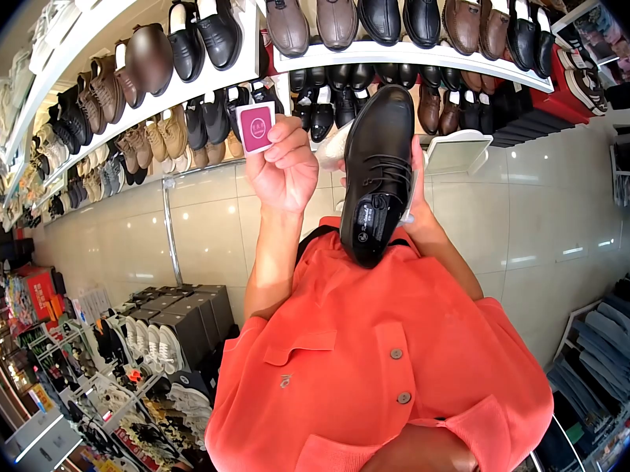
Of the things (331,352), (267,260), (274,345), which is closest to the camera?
(331,352)

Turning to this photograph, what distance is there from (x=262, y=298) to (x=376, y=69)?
100.8 cm

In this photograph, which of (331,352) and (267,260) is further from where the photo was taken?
(267,260)

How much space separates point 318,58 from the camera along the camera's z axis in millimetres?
481

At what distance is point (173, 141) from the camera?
0.91 meters

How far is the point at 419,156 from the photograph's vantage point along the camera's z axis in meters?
0.32

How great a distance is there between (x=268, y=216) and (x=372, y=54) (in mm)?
518

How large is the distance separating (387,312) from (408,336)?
44 mm

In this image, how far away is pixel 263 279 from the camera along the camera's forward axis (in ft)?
1.12

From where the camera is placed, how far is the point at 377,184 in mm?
293

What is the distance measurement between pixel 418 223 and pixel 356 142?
161 mm

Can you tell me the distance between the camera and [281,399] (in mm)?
195

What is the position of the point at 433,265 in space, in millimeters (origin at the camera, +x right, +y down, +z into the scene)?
(176, 43, 327)

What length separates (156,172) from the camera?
132.1cm

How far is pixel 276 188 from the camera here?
26.9cm

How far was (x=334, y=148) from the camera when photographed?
0.36m

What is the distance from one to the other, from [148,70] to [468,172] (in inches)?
65.84

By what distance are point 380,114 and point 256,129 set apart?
20.8cm

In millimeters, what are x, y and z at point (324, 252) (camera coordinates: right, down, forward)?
(17, 28, 417)

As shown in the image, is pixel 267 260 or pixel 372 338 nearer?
pixel 372 338

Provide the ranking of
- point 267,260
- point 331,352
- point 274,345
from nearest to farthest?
point 331,352 → point 274,345 → point 267,260

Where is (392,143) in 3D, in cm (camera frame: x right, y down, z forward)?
(11.2, -13.5, 31.9)
